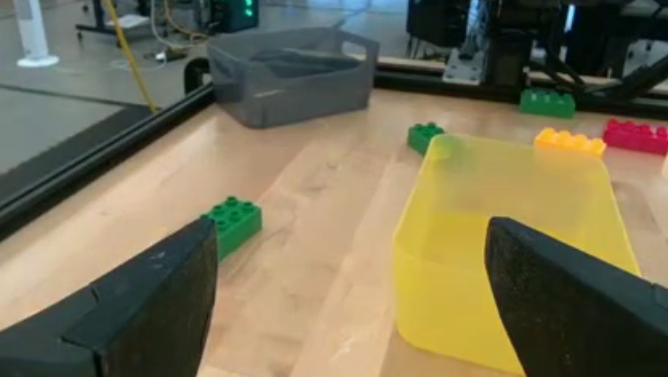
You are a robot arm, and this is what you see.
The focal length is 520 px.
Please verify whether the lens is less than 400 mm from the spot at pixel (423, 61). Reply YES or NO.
NO.

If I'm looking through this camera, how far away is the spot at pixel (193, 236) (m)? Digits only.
0.095

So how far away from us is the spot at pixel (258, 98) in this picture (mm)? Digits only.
567

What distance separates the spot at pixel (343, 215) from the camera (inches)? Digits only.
17.1

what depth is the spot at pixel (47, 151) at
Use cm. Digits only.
238.1

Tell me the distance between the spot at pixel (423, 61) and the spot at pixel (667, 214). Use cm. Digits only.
43.3

